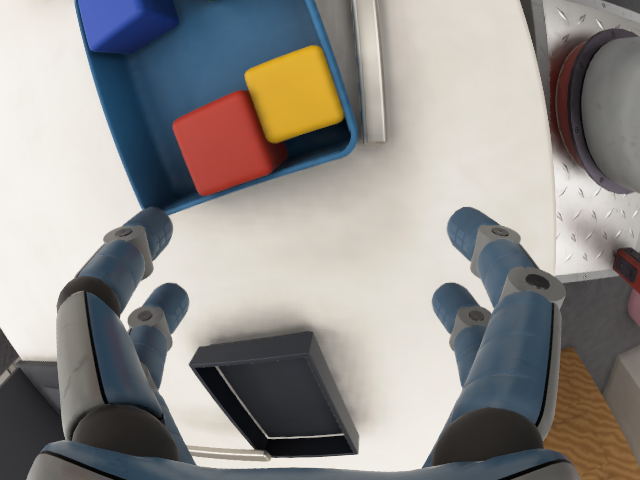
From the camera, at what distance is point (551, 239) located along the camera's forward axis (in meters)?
0.18

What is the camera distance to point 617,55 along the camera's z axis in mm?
160

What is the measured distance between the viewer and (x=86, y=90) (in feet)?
0.57

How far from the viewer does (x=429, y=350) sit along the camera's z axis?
9.01 inches

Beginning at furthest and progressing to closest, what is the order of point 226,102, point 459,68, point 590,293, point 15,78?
point 590,293, point 15,78, point 459,68, point 226,102

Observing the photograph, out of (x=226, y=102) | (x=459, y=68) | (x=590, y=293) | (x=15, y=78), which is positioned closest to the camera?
(x=226, y=102)

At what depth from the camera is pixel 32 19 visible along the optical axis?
0.15 meters

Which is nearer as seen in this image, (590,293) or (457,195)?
(457,195)

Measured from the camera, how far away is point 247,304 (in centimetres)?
22.9

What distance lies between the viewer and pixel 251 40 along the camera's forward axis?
149 mm

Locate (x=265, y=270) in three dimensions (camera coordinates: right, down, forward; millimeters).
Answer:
(-36, 20, 215)

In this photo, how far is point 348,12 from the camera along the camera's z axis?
0.474 ft

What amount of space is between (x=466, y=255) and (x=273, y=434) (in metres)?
0.27

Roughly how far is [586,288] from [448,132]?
1.32 metres

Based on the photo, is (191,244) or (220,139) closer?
(220,139)

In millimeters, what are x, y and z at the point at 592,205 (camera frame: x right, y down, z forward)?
(321, -41, 291)

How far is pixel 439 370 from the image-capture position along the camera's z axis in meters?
0.24

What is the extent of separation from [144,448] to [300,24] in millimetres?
178

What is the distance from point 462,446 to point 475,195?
0.547 feet

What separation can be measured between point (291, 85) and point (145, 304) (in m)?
0.11

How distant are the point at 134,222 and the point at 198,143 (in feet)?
0.16

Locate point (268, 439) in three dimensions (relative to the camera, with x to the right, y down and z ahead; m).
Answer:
(-0.052, 0.203, 0.287)

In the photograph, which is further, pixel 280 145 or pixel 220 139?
pixel 280 145
